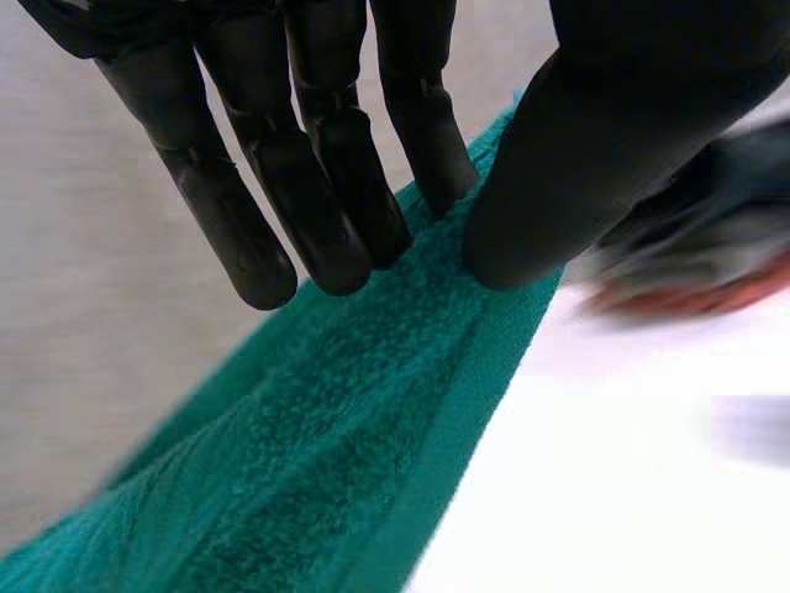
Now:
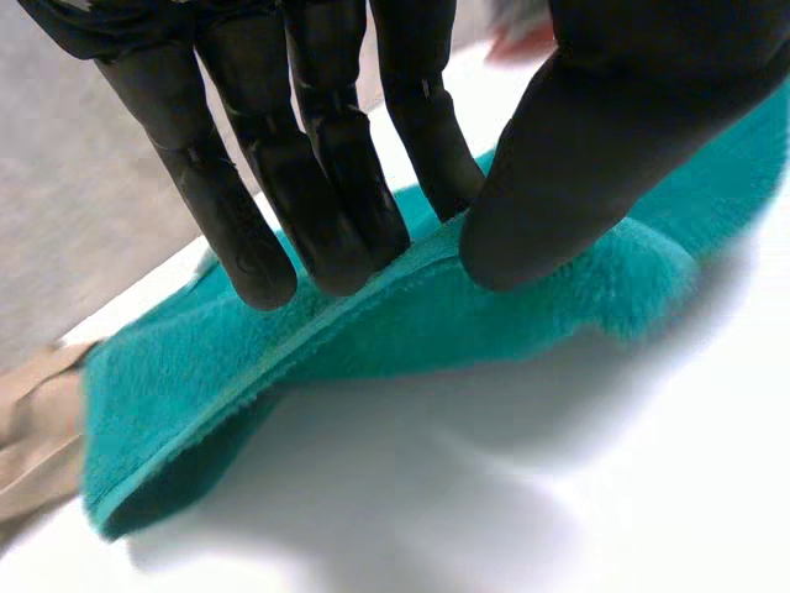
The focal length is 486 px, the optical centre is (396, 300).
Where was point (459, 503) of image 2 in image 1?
out of view
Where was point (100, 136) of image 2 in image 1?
[196, 356]
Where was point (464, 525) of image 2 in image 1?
out of view
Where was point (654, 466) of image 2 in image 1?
out of view
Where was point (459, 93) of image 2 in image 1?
[567, 344]
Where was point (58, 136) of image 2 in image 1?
[157, 354]
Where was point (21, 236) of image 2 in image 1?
[90, 454]
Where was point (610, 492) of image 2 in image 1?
out of view
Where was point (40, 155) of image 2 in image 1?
[135, 371]
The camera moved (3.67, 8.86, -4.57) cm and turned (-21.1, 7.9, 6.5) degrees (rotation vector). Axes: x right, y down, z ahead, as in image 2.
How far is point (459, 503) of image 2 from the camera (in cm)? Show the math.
Match in image 1: out of view, so can't triangulate
Estimated depth ≈ 17.9 cm
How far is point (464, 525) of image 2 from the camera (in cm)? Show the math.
Match in image 1: out of view, so can't triangulate
Estimated depth ≈ 17.1 cm
